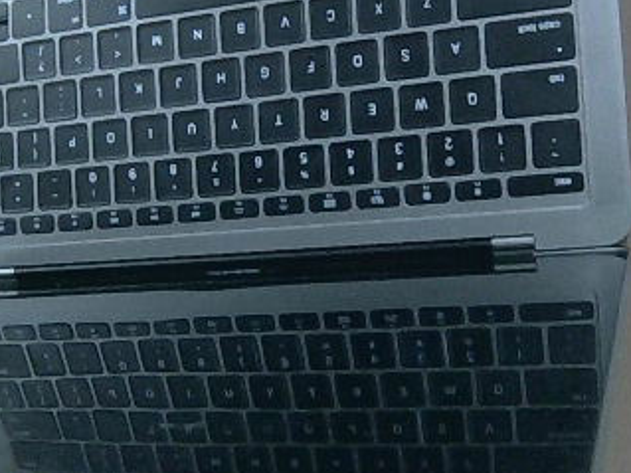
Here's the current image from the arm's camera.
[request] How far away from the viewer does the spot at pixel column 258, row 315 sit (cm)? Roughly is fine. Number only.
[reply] 31
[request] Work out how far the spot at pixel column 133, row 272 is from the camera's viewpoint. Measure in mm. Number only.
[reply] 379
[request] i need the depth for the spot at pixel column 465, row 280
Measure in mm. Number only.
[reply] 313
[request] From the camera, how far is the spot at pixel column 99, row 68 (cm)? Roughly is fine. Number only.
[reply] 38
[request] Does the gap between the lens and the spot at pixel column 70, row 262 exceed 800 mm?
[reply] no
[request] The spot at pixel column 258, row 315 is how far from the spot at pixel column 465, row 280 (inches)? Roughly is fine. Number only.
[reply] 3
